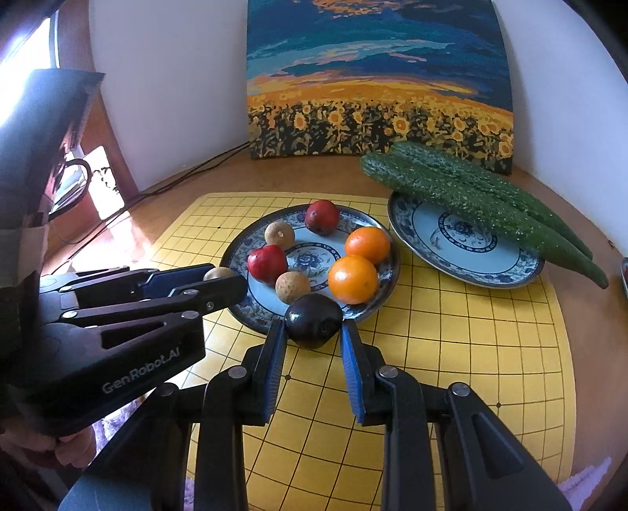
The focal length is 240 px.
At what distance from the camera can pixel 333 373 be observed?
139 millimetres

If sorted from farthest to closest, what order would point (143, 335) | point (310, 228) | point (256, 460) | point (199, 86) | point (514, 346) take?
point (199, 86) > point (310, 228) > point (514, 346) > point (256, 460) > point (143, 335)

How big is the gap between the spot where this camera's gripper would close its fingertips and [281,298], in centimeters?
4.5

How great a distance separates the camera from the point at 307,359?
0.486 feet

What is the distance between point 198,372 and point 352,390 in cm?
12.0

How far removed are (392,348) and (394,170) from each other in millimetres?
164

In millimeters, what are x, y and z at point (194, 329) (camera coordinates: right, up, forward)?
(-45, -24, 80)

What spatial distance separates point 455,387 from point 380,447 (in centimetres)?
7.1

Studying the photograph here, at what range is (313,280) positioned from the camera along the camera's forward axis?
0.619 ft

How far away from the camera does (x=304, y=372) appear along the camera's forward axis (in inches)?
5.58

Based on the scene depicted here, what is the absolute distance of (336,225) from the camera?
21.1cm

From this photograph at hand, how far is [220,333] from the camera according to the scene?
0.168 meters

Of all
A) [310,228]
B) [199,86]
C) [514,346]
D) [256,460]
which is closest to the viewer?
[256,460]

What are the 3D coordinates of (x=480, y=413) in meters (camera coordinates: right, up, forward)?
(0.052, -0.047, 0.051)

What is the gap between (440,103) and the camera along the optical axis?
0.953 feet

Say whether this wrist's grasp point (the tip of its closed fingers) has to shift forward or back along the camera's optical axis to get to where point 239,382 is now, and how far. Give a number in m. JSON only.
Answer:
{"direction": "back", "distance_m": 0.058}

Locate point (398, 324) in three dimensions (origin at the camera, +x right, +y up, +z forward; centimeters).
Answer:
(5.8, -4.1, 15.7)

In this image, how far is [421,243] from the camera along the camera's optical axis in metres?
0.196

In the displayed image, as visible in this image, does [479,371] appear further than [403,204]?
No

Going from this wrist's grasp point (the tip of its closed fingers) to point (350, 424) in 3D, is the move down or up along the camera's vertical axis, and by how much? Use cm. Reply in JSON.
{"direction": "down", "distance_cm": 5.5}

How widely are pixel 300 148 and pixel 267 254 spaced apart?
29.3 centimetres

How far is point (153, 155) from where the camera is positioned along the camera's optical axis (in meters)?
0.412

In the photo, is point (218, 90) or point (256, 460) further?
point (218, 90)

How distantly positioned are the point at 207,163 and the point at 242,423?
52.1cm

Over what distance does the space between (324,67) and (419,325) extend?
411mm

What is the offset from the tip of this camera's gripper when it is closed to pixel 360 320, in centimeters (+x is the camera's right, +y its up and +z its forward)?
(2.7, 0.2, 1.6)

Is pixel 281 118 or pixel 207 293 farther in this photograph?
pixel 281 118
